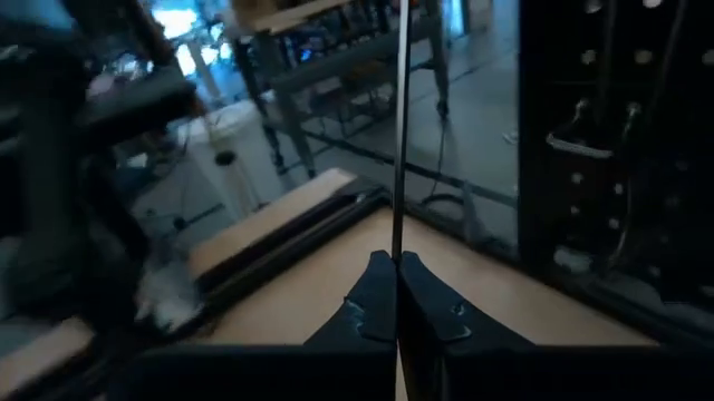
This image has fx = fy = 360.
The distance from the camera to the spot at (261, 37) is 183.1 cm.
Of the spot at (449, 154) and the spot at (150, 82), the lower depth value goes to the spot at (150, 82).
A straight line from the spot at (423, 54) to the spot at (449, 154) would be 82.2 cm long.
